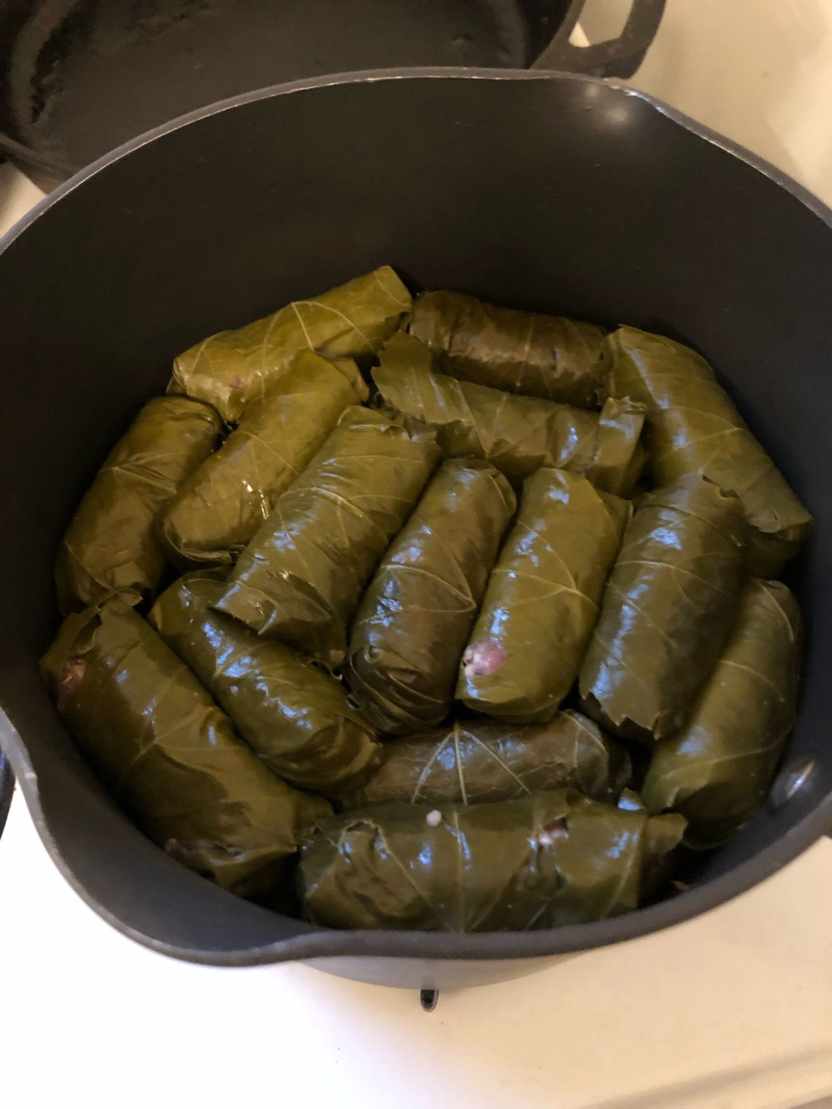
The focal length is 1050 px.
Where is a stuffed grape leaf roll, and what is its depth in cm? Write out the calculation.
Pixel: (485, 863)
Edge pixels: (298, 873), (674, 846)
Span in pixels = √((674 − 298)² + (873 − 846)²) = 377 px
Actual span ≈ 8.8 cm
Distance from the camera = focal length × actual span / span in pixels = 1050 × 8.8 / 377 = 24.5 cm
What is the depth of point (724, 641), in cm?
28.8
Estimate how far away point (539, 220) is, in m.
0.320
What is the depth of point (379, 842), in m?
0.251
